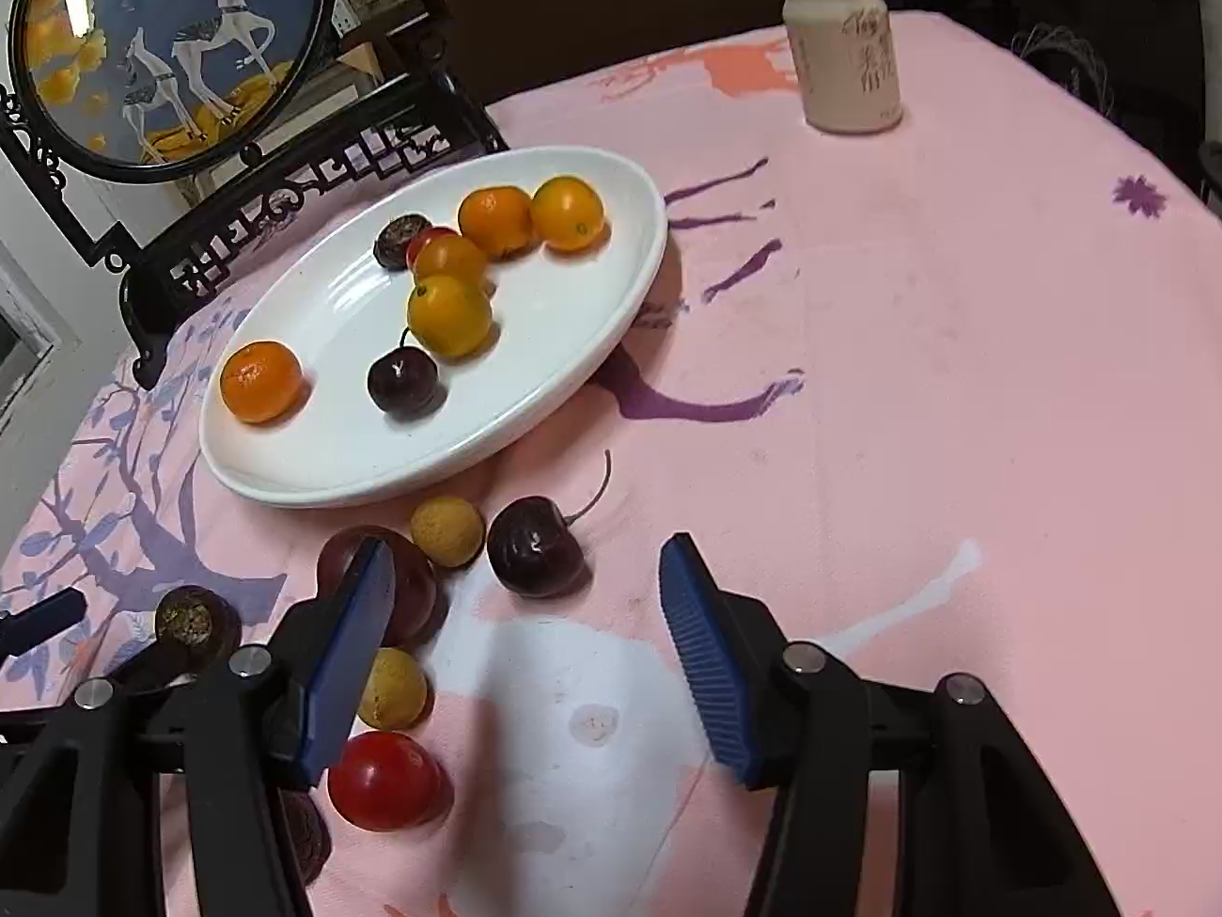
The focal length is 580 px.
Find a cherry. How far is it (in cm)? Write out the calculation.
Pixel: (537, 545)
Edges: (543, 497), (584, 573)
Apparent span = sqrt((584 - 543)**2 + (573 - 497)**2) = 86 px
Physical span ~ 2.6 cm
Distance = focal length * physical span / apparent span = 580 * 2.6 / 86 = 17.5 cm
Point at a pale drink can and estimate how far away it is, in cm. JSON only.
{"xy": [843, 55], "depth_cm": 24.0}
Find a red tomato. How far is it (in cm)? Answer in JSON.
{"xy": [382, 780], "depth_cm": 12.3}
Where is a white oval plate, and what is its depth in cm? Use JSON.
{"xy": [312, 464], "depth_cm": 24.9}
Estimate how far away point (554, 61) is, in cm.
99.7
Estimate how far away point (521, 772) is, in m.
0.14
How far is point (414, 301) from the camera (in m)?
0.24
